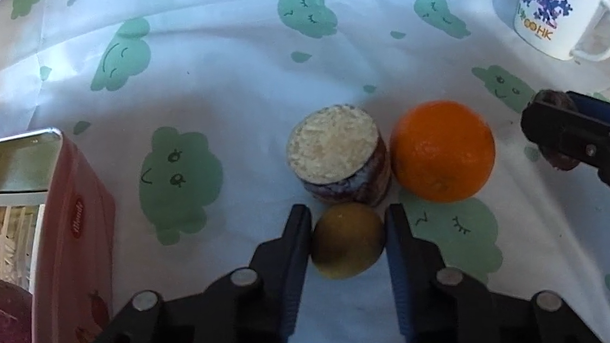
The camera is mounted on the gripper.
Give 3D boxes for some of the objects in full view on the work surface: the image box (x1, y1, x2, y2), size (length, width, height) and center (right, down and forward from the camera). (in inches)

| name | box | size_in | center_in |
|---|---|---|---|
| orange fruit | [390, 100, 495, 202] | [1.7, 1.1, 1.6] | [2.2, -0.1, 5.3] |

